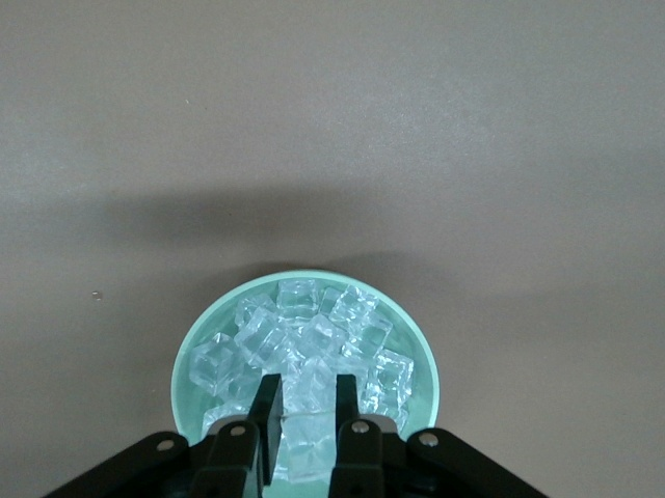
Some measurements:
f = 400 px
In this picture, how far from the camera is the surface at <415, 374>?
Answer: About 212 mm
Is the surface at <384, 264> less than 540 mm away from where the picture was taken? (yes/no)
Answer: Yes
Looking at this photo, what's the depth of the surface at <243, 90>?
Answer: About 221 mm
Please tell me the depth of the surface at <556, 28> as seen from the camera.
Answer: About 218 mm
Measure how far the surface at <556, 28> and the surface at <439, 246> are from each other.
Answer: About 135 mm
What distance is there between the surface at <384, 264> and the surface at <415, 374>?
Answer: About 66 mm
